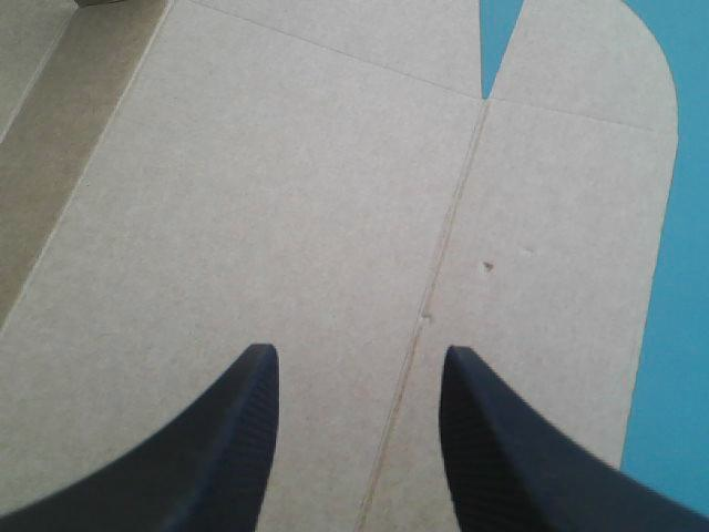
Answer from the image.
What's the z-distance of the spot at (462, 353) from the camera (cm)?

It's 11.5 cm away.

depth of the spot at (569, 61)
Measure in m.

Its depth is about 0.302 m.

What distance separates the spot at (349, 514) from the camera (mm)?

235 mm.

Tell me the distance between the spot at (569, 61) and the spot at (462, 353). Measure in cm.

Around 24.3 cm, point to point.

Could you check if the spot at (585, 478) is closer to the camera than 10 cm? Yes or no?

Yes.

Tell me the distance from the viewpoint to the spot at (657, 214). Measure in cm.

27.2 cm from the camera.

